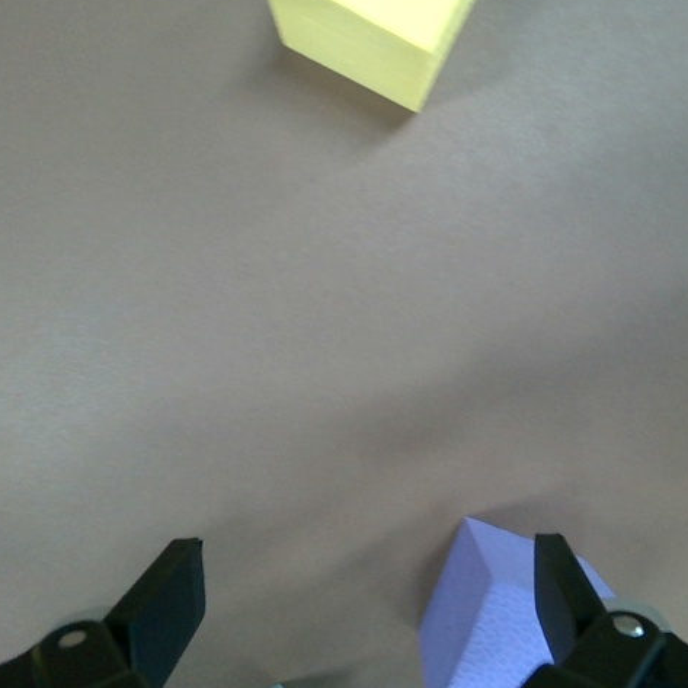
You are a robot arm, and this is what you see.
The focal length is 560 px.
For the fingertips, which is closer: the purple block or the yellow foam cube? purple block
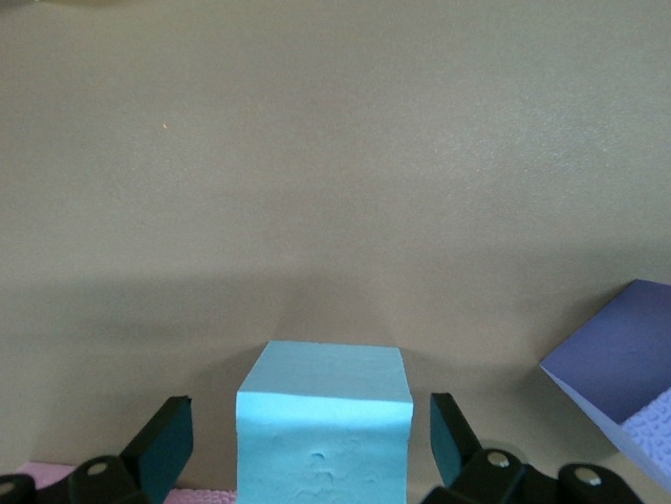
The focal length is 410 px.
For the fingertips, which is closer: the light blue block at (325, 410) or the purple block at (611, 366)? light blue block
